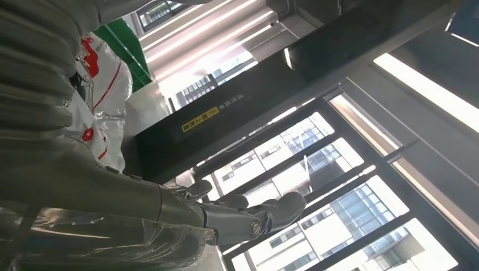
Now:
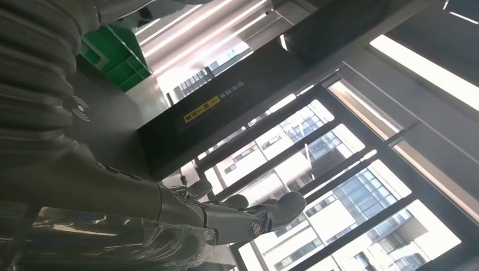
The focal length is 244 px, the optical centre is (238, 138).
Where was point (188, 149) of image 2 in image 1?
[186, 156]
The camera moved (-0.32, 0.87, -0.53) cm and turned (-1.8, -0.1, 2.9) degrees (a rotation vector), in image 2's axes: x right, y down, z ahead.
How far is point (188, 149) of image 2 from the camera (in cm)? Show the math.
Same point in image 1: (186, 156)
Lens distortion: small
Corrected for the turn = (186, 156) rotated by (1.8, 0.1, -2.9) degrees = (187, 151)
Parallax in y = 151 − 149 = 2 px, too small to triangulate
Depth ≈ 48.6 cm
